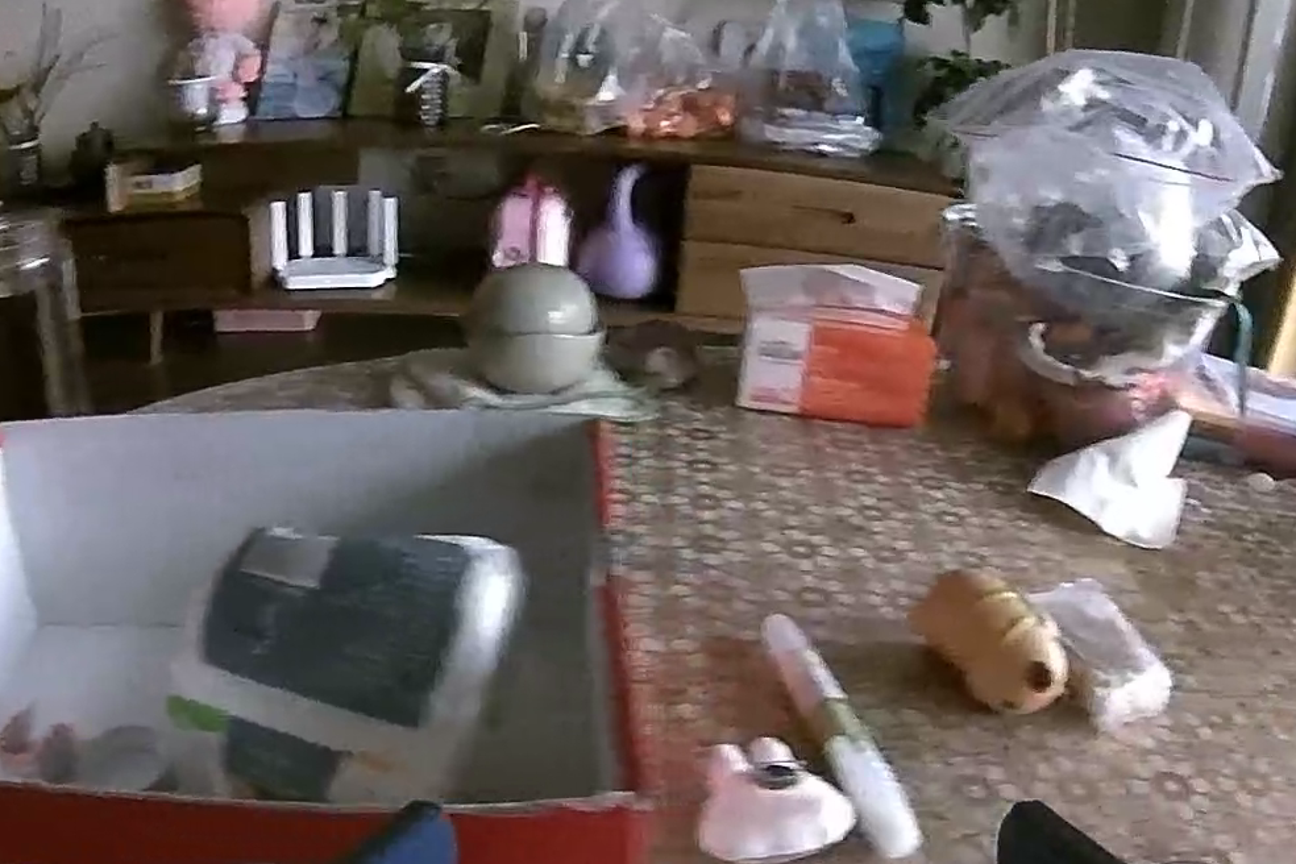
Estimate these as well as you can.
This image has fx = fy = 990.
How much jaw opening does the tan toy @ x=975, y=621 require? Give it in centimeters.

4.3 cm

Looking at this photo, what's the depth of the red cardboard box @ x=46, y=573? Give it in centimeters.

37.4 cm

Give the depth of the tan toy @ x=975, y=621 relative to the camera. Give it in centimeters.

41.9 cm

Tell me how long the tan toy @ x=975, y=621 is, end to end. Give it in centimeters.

7.5 cm

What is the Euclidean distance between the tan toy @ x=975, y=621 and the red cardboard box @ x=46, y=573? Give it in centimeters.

42.2 cm

